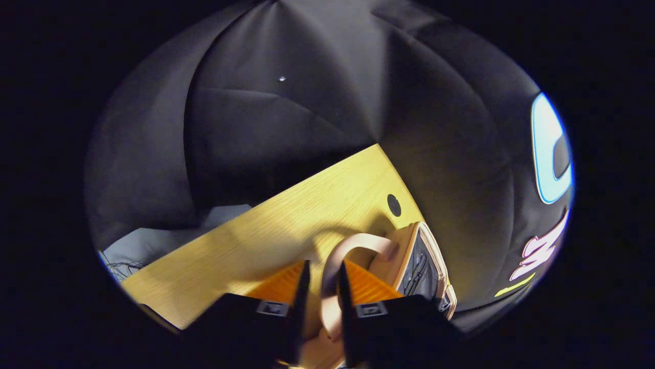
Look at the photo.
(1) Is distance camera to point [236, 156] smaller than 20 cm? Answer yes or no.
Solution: no
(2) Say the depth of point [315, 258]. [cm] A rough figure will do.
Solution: 17 cm
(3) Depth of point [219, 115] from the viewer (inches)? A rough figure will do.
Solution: 10 in
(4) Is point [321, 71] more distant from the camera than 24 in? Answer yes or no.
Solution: no
